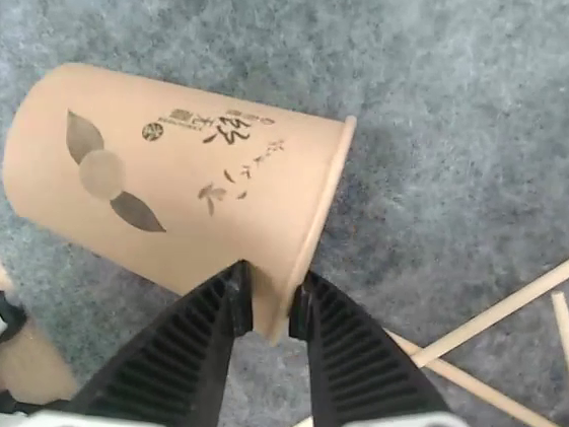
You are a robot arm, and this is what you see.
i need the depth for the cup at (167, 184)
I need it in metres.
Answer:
From where the picture was taken, the cup at (167, 184) is about 0.143 metres away.
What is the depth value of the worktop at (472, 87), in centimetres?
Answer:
The camera is separated from the worktop at (472, 87) by 16.5 centimetres.
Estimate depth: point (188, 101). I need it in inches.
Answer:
Measured from the camera, point (188, 101) is 6.0 inches away.
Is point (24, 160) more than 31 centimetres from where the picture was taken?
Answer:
no
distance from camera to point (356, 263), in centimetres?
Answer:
Point (356, 263) has a depth from the camera of 18.1 centimetres.
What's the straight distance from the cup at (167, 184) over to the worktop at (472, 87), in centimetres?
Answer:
The 3D distance between the cup at (167, 184) and the worktop at (472, 87) comes to 11.2 centimetres.
